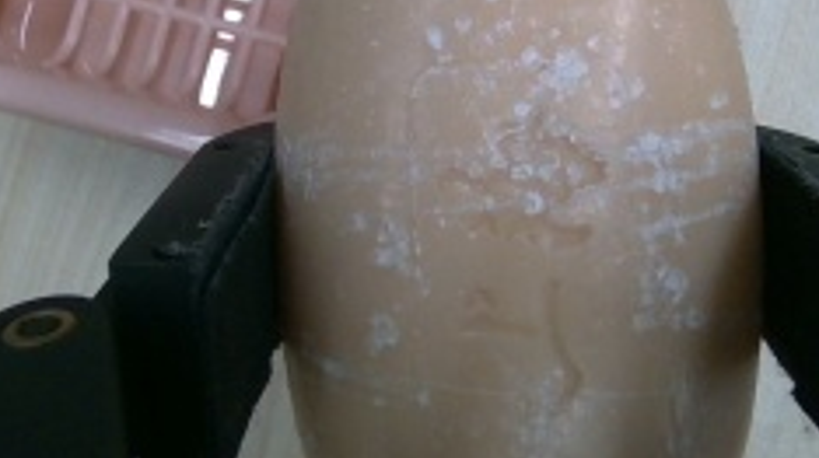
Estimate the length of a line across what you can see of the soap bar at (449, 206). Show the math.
Physical span ~ 5.1 cm
Edges: (281, 206), (757, 206)
Span in pixels = 757 - 281 = 476 px
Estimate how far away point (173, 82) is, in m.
0.146
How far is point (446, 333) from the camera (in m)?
0.072
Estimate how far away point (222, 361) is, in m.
0.070
